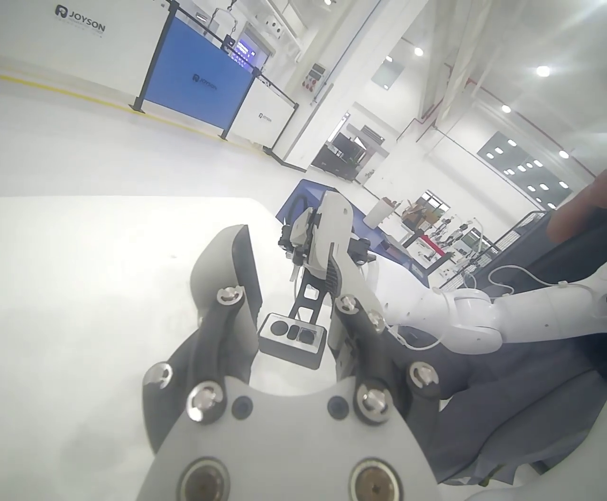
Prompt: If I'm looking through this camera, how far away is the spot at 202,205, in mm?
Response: about 616 millimeters

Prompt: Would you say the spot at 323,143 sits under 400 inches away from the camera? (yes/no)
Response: yes

